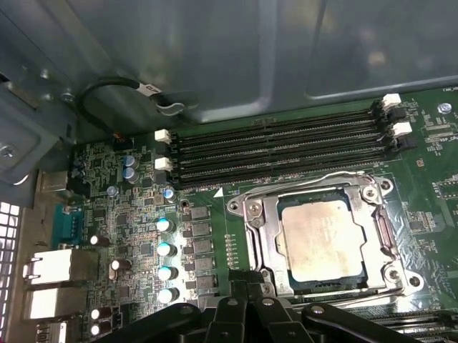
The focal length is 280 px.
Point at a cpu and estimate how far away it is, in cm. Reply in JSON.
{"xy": [321, 239], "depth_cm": 16.3}
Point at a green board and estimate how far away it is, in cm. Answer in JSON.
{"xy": [129, 215], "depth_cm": 19.0}
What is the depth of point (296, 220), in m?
0.17
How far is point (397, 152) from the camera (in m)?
0.17
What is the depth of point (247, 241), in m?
0.17
